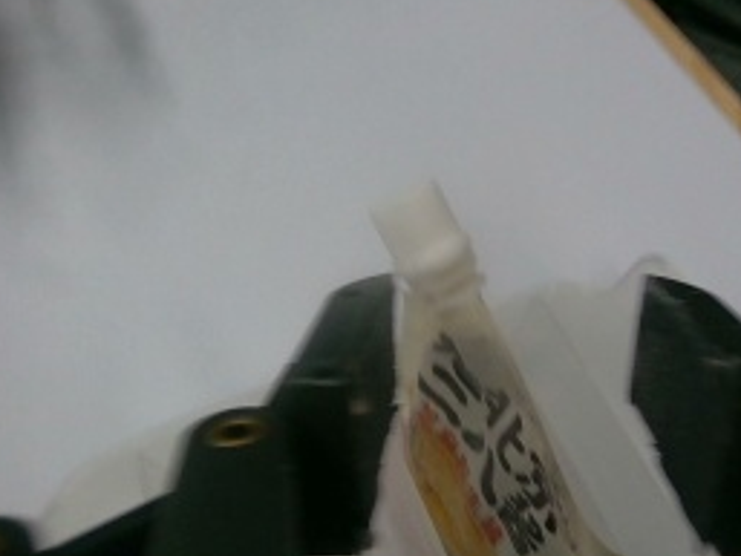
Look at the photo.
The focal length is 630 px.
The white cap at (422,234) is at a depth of 0.125m.
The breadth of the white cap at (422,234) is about 0.015m.
